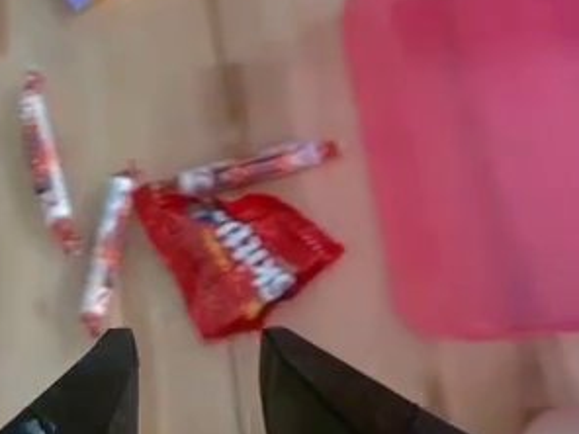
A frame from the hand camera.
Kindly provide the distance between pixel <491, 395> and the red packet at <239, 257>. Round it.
About 5 inches
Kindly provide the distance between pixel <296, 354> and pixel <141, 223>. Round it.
About 8 inches
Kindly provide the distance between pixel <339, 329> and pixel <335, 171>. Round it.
About 3 inches
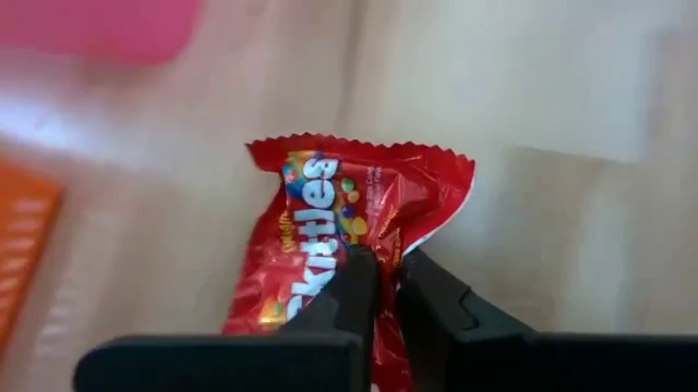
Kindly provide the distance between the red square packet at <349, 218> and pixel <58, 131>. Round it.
About 5 inches
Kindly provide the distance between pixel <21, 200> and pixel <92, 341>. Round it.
About 2 inches
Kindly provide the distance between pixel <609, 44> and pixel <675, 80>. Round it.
About 1 inch
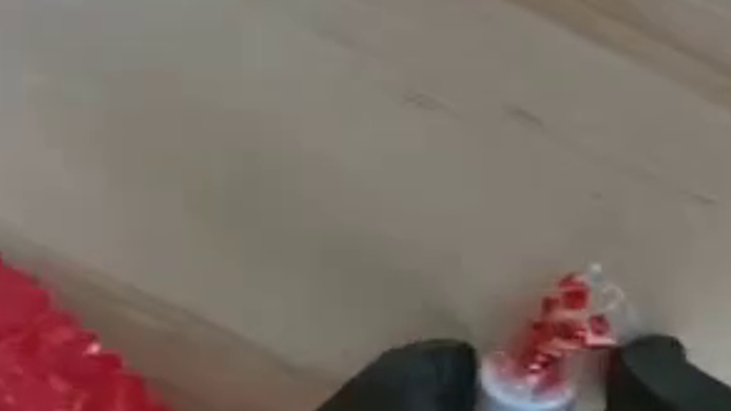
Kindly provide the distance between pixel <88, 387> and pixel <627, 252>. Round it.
About 3 inches
